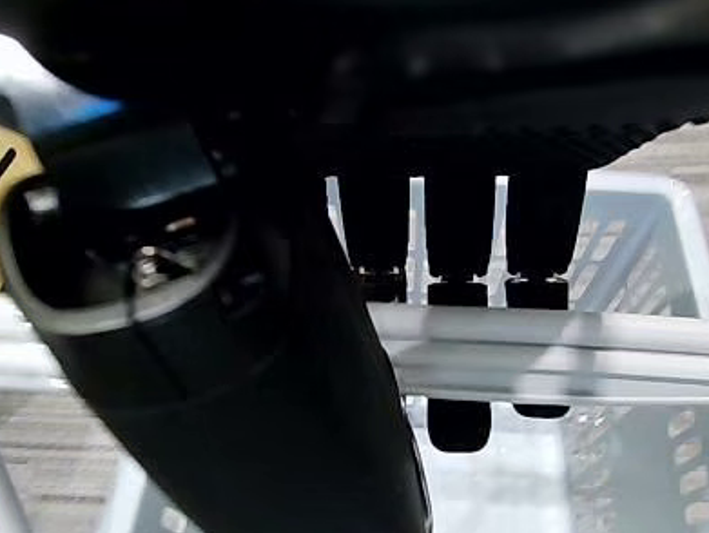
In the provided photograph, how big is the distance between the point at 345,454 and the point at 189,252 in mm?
31

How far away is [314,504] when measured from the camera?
0.070 meters

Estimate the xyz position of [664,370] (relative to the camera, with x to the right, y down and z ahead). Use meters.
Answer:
(0.055, 0.018, 0.091)

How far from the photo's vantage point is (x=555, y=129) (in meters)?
0.067

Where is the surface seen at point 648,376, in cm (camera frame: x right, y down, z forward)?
(5.2, 1.9, 9.1)

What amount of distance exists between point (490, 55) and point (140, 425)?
5.1 cm

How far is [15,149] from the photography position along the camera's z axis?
977 millimetres

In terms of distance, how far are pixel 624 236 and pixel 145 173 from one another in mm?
308

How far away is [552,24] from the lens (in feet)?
0.164

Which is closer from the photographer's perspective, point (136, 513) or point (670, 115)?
point (670, 115)

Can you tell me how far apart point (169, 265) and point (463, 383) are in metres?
0.061

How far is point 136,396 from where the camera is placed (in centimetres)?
5.8

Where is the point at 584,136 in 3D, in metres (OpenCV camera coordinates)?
(0.029, -0.016, 0.070)

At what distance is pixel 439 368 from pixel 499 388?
1.2 centimetres

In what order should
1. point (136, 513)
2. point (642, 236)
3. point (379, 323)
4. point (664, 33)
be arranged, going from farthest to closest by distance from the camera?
point (642, 236) > point (136, 513) > point (379, 323) > point (664, 33)

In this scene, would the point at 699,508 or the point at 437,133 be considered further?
the point at 699,508

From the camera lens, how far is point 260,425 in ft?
0.204

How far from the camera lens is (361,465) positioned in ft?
0.231

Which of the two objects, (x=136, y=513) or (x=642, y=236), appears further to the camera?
(x=642, y=236)

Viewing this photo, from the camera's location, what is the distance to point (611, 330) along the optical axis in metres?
0.095

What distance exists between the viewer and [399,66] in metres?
0.054

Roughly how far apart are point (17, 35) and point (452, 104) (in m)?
0.039

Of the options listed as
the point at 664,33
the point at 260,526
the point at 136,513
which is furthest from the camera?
the point at 136,513
